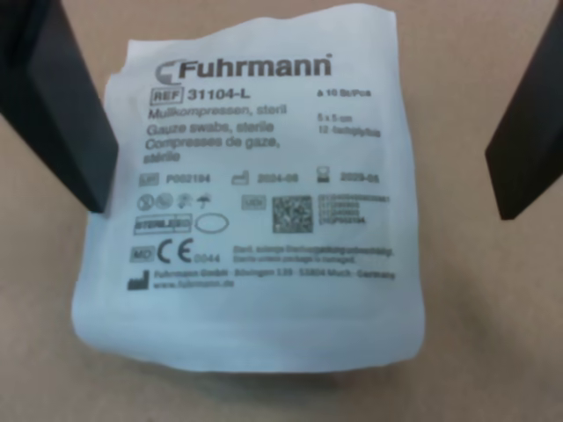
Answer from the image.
point (350, 171) observed depth: 12cm
the white sachet at (251, 188) observed depth: 12cm
point (515, 14) observed depth: 18cm
point (201, 172) observed depth: 12cm
point (392, 162) observed depth: 12cm
